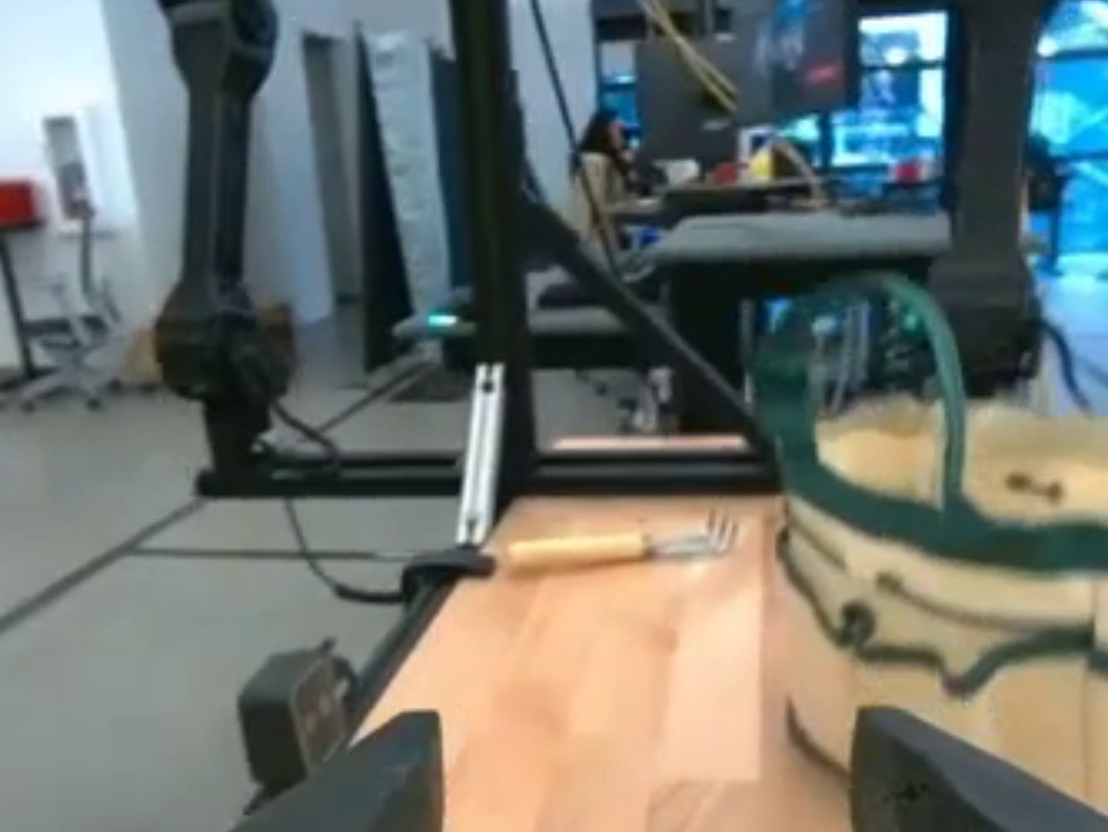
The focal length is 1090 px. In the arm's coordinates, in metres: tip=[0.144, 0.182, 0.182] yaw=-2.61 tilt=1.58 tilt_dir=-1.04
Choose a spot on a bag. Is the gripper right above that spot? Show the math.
Bag: at (1033, 597)
Going straight down, the gripper lands: below the image
Gap right in the image ~ 0.134 m
Gap up in the image ~ 0.218 m
Image right, in the arm's axes = (cos(yaw), sin(yaw)) = (cos(-2.61), sin(-2.61)) = (-0.862, -0.507)
Image up, in the arm's axes = (-sin(yaw), cos(yaw)) = (0.507, -0.862)
Move = gap right * image right + gap up * image up = 0.134 * (-0.862, -0.507) + 0.218 * (0.507, -0.862) = (-0.005, -0.256) m
New position = tip + move = (0.144, 0.182) + (-0.005, -0.256) = (0.139, -0.074) m
Distance to move = sqrt((-0.005)**2 + (-0.256)**2) = 0.256 m
Lined up (within 0.02 m)? 0.256 >= 0.02, so no
